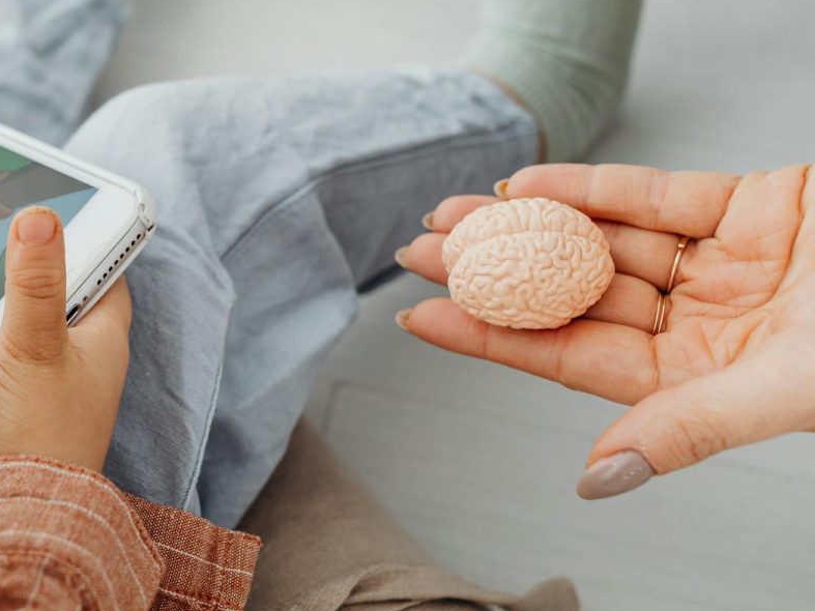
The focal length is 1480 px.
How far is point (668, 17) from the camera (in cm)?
66.6
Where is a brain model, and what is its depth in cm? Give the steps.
Position in the image: (527, 264)
Edge pixels: (443, 263), (611, 264)
Apparent span = √((611 - 443)² + (264 - 263)²) = 168 px
Real span ≈ 5.2 cm
Depth = focal length · real span / apparent span = 1480 · 5.2 / 168 = 45.8 cm
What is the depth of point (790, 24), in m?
0.65
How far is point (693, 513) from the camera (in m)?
0.55
